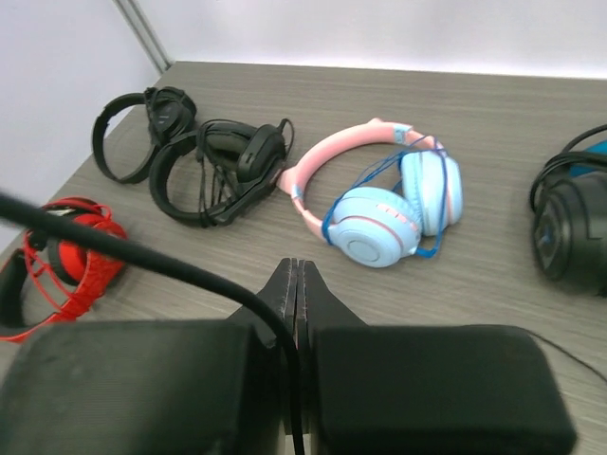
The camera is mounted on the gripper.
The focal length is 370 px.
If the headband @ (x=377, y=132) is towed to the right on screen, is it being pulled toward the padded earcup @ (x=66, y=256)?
No.
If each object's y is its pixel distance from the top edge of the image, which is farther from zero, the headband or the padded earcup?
The padded earcup.
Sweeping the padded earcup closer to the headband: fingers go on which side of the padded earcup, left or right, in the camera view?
Left.
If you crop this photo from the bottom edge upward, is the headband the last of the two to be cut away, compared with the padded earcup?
Yes.
